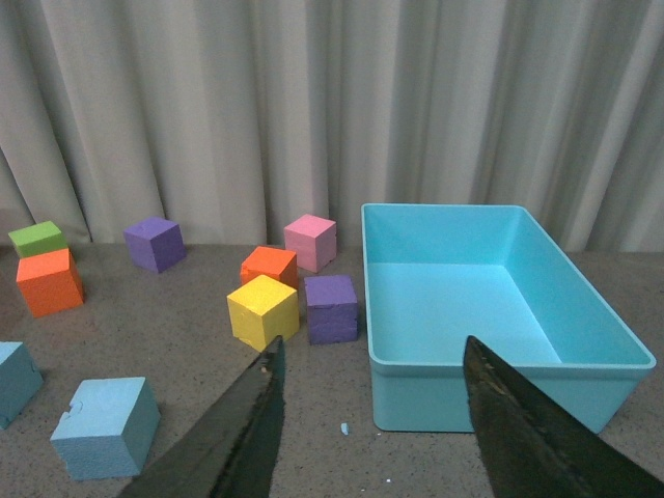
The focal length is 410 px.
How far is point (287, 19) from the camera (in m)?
0.557
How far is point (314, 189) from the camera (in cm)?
67.8
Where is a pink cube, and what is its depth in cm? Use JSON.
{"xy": [309, 236], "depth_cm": 62.8}
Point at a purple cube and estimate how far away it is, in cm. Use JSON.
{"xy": [156, 244], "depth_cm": 62.9}
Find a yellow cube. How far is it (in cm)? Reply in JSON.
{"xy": [264, 310], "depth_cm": 46.1}
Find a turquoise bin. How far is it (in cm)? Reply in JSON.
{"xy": [454, 272], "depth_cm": 63.9}
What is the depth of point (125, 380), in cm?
38.0
